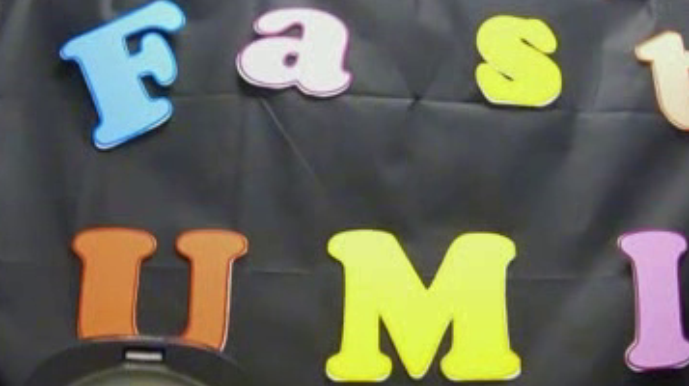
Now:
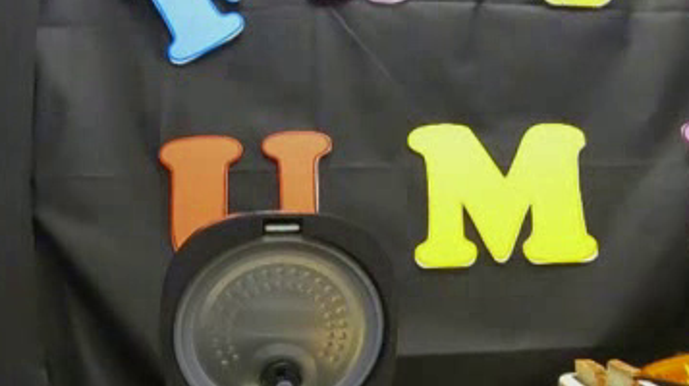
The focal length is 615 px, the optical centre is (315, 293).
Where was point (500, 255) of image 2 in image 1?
[416, 371]
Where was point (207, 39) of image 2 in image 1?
[133, 124]
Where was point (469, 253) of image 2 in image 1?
[383, 368]
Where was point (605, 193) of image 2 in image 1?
[532, 308]
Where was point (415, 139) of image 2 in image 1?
[336, 245]
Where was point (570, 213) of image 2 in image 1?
[494, 328]
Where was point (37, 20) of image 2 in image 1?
out of view
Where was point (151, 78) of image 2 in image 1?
[73, 161]
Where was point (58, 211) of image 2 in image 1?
out of view
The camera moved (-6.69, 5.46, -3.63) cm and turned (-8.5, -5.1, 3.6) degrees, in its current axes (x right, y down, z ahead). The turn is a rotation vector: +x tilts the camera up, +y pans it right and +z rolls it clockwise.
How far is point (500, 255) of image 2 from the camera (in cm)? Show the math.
In image 1: (416, 371)
Lens distortion: too large to triangulate
Depth by eye ≈ 109.2 cm
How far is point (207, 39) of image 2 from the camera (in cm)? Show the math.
In image 1: (133, 124)
Lens distortion: too large to triangulate
Depth by eye ≈ 111.4 cm
